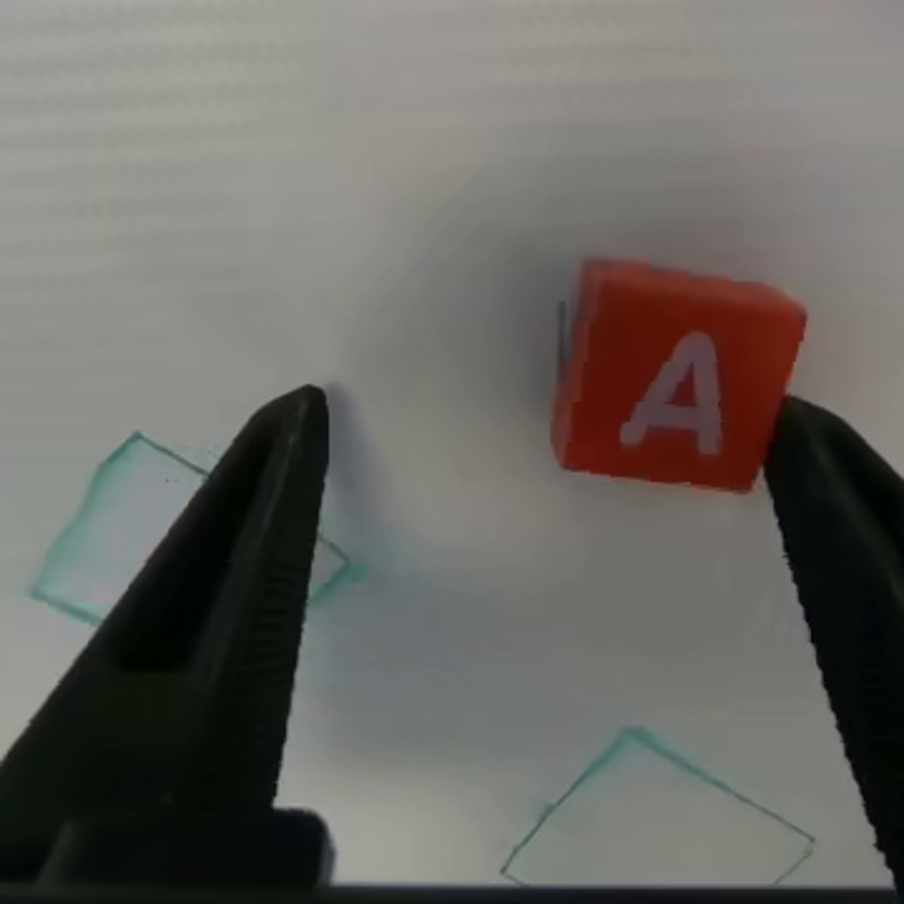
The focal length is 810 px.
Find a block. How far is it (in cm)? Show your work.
Position in the image: (681, 340)
Edge pixels: (562, 359), (783, 397)
Apparent size = √((783 − 562)² + (397 − 359)²) = 224 px
True size ≈ 3.2 cm
Depth = focal length × true size ÷ apparent size = 810 × 3.2 ÷ 224 = 11.6 cm
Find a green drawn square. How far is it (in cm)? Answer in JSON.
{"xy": [649, 824], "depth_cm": 17.1}
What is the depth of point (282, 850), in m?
0.06
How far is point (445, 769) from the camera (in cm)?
16.3
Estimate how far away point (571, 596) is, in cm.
14.7
